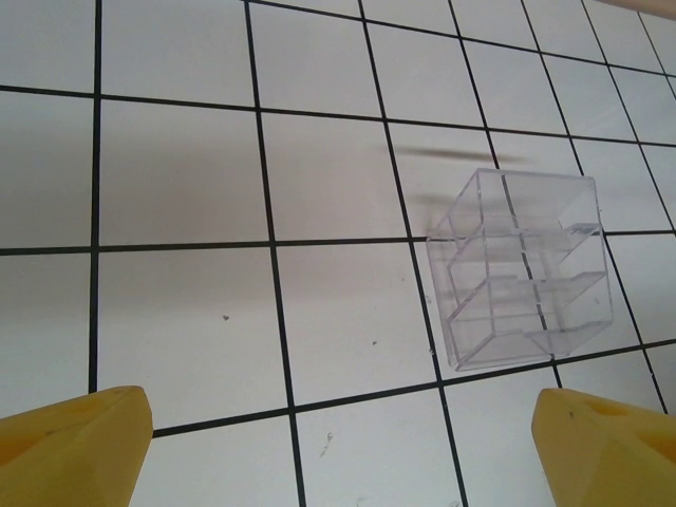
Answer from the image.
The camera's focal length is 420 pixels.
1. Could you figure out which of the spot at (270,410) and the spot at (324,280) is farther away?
The spot at (324,280)
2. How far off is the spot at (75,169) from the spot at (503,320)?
Approx. 11.6 inches
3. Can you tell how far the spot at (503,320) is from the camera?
Approx. 11.9 inches
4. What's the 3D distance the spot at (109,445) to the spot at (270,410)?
Approx. 6.4 inches
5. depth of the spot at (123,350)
Approx. 8.6 inches
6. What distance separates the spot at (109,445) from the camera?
Approx. 3.1 inches
